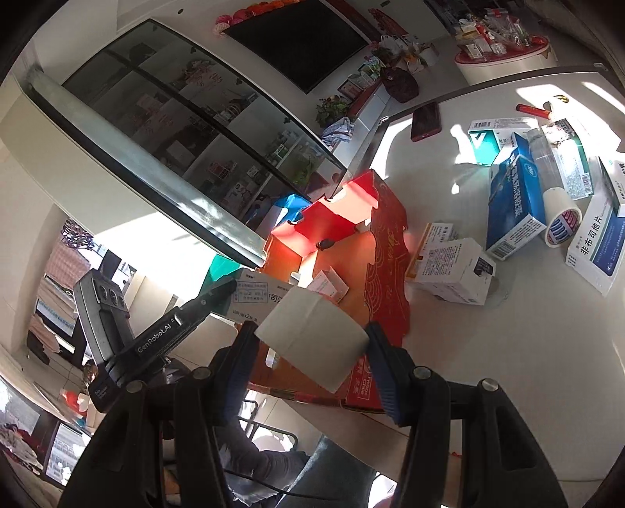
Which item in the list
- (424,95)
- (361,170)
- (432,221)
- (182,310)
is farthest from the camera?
(424,95)

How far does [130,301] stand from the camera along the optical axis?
85.8 cm

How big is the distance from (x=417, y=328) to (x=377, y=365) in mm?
176

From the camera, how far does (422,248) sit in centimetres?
26.8

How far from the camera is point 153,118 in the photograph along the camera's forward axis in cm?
102.7

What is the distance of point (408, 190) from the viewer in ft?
1.232

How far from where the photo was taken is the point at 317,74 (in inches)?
72.07

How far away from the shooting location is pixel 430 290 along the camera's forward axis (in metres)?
0.223

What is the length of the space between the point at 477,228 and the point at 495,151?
0.392 ft

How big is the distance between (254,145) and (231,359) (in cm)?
166.2

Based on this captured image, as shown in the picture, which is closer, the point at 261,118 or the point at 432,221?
the point at 432,221

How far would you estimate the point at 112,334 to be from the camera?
0.137 m

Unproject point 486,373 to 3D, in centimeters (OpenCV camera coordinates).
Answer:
(15.5, 9.9, 15.4)

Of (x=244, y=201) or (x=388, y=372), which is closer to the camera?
(x=388, y=372)

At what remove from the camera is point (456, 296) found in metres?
0.194

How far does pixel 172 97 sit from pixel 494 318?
5.781ft

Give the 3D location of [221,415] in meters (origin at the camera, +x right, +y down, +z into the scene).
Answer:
(-0.028, 0.048, 0.061)

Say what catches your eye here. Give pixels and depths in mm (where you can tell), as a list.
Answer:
- tape roll [563, 219]
- phone [426, 121]: 426 mm
- pale box [313, 332]: 91 mm
